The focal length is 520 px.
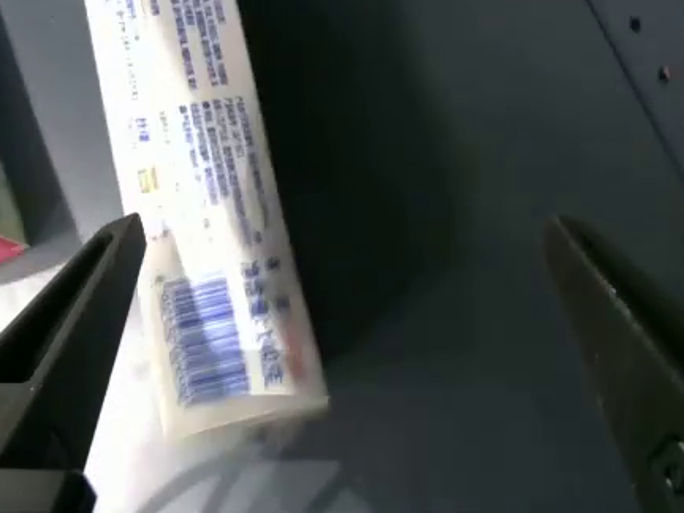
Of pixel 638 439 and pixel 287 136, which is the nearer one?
pixel 638 439

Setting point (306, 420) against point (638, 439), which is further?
point (306, 420)

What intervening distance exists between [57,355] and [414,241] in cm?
14.6

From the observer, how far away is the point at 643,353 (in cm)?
9.0

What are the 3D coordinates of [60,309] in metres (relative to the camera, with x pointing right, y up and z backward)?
(-0.051, -0.010, -0.091)

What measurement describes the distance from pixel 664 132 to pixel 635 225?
1.56 inches

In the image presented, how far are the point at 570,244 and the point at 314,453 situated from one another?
116 millimetres

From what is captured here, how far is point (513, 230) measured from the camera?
210 millimetres

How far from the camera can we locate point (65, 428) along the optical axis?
0.08 m

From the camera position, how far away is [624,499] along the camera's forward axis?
0.20 metres

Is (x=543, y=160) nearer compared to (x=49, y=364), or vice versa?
(x=49, y=364)

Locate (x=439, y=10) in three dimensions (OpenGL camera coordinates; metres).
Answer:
(0.041, 0.105, -0.224)

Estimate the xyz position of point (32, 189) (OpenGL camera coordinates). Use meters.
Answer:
(-0.120, 0.026, -0.191)

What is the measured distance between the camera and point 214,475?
7.11 inches

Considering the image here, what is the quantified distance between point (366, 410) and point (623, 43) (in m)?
0.18

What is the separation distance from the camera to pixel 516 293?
20.6 centimetres

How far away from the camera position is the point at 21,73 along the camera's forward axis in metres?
0.20

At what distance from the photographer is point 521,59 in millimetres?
223

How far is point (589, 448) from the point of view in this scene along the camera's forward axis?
202mm

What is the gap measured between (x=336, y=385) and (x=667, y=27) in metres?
0.18

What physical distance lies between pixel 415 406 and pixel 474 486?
0.115 feet
